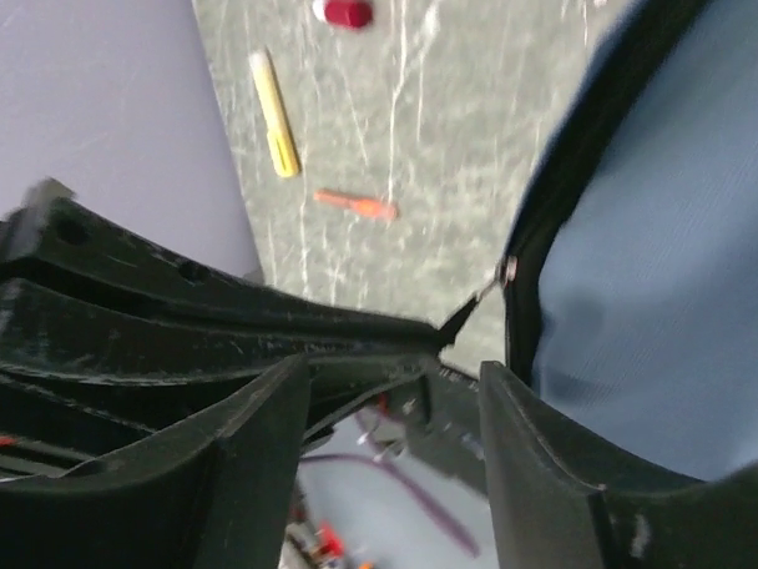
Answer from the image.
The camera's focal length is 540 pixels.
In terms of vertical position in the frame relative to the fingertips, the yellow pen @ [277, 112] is further up.
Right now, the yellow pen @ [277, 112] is 17.5in from the gripper tips.
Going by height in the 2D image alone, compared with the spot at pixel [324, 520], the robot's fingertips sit higher.
